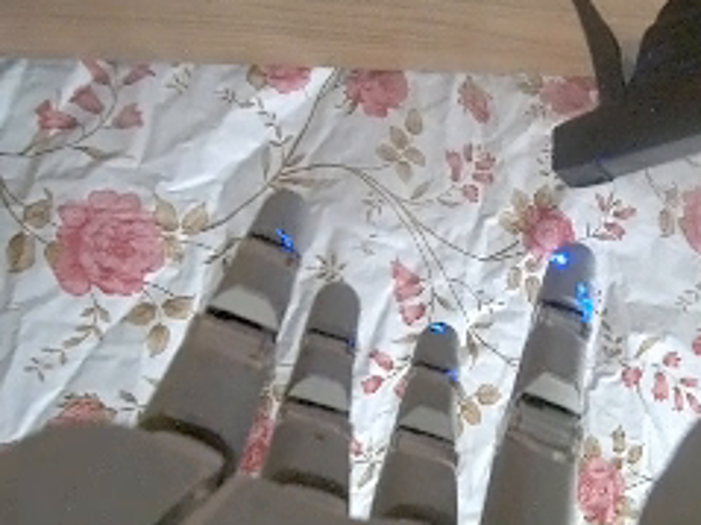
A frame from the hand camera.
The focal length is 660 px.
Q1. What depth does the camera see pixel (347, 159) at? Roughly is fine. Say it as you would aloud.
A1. sixty-four centimetres

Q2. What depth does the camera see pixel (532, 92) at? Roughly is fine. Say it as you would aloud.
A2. seventy centimetres

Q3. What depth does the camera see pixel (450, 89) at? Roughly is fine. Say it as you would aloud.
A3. sixty-eight centimetres

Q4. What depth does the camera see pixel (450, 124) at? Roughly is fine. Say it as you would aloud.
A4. sixty-seven centimetres

